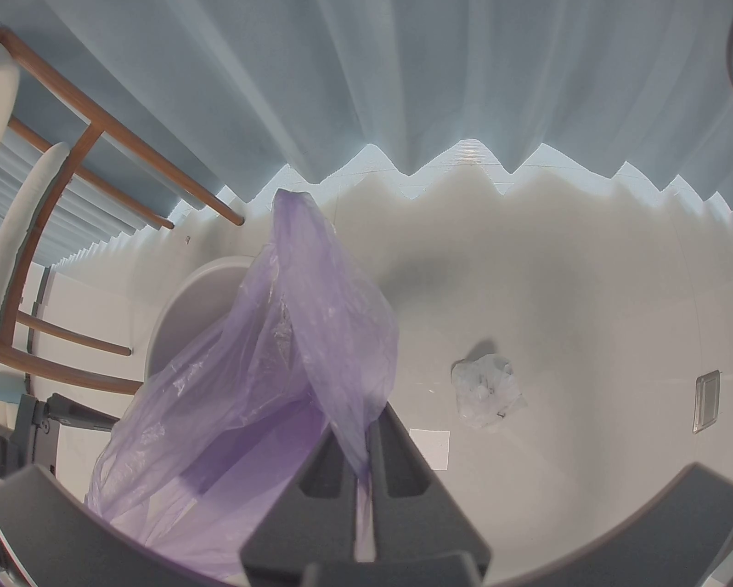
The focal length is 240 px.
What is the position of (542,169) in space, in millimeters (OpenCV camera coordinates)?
(385, -266, 405)

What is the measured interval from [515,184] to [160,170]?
2.366 ft

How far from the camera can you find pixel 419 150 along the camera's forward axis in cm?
38.3

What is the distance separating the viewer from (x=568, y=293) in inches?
13.15

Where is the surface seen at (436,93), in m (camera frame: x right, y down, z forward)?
(0.111, -0.313, 0.292)

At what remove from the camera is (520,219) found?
38.9 cm

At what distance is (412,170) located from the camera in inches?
16.45

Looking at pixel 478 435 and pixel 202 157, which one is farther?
pixel 202 157

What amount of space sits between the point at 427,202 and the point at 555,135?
30.5cm

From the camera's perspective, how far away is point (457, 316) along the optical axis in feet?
1.224

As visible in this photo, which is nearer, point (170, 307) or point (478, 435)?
point (170, 307)

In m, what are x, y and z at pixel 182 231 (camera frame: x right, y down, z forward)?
(-0.589, -0.191, 0.624)

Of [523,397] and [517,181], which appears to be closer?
[523,397]

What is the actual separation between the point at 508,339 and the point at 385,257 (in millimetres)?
254

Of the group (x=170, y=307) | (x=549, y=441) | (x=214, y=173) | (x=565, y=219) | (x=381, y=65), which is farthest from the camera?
(x=214, y=173)

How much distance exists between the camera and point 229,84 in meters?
0.295

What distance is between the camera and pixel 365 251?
44.6 centimetres

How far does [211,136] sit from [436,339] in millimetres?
566

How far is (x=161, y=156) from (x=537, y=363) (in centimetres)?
77.6

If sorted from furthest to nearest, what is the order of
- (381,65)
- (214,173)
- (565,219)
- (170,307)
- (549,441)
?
1. (214,173)
2. (565,219)
3. (549,441)
4. (381,65)
5. (170,307)

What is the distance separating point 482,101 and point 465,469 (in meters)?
0.611

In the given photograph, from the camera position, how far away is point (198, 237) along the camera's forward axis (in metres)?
0.592

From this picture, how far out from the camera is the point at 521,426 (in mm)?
302
